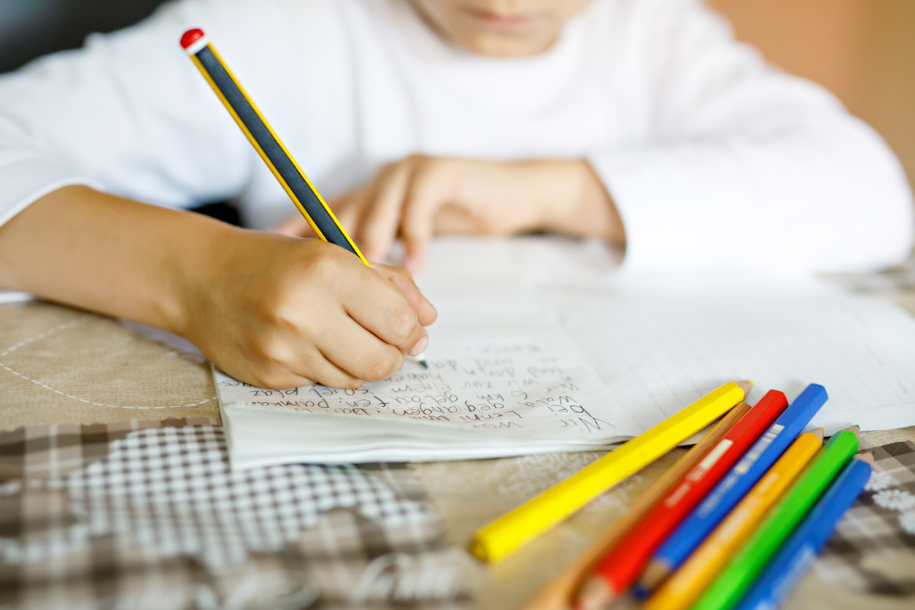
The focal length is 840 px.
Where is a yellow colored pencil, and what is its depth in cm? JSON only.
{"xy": [602, 475], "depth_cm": 28.5}
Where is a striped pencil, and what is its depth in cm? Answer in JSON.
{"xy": [269, 147], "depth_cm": 33.0}
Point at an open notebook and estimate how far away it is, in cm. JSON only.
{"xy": [438, 401], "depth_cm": 34.3}
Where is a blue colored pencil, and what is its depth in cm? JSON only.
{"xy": [732, 489], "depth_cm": 27.3}
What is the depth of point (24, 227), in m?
0.404
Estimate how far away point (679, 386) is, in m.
0.366
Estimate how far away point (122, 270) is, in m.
0.381
